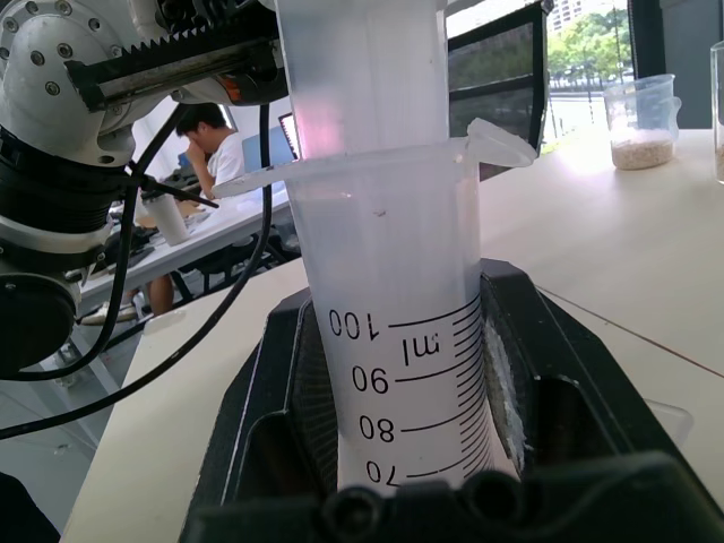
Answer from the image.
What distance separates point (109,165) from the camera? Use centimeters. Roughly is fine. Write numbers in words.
twenty-one centimetres
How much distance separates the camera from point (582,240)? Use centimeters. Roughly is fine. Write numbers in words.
forty-four centimetres
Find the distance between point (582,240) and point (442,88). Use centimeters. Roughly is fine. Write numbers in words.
forty-two centimetres
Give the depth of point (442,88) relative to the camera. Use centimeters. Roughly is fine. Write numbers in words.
seven centimetres
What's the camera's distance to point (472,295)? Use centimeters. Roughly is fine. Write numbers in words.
eight centimetres
